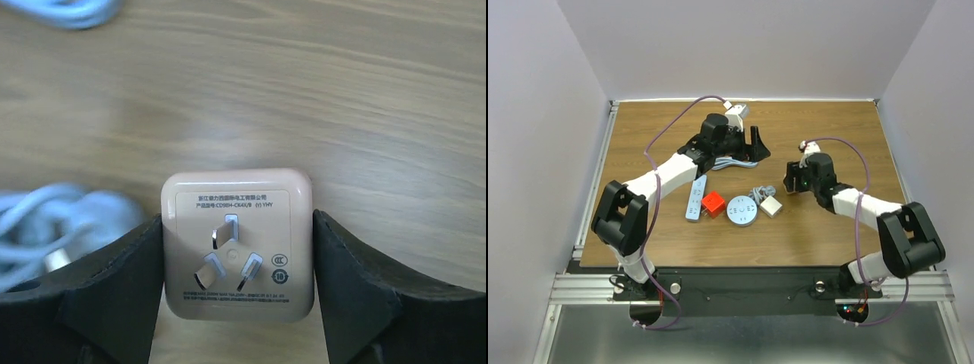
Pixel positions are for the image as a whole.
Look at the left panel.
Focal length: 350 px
Check whether the plug at (x=236, y=246) measures more than 20 mm from side to side.
yep
Depth to the plug at (x=236, y=246), please. (in mm) No need to be exact. Reply in plain English.
128 mm or so.
